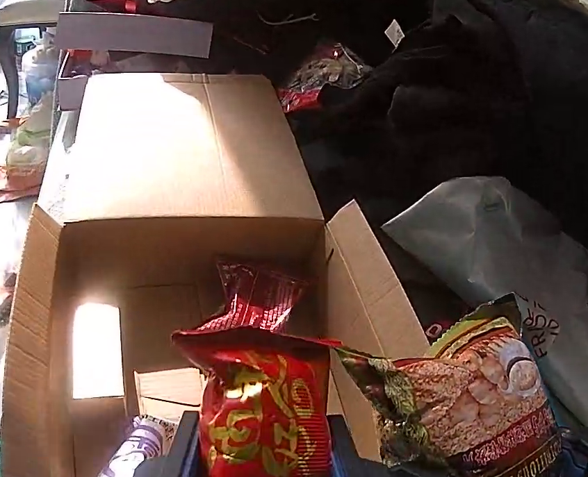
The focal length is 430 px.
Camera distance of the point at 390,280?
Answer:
Approximately 31.7 cm
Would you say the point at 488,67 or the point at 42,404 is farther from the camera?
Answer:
The point at 488,67
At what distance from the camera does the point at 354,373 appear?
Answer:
Approximately 11.9 cm
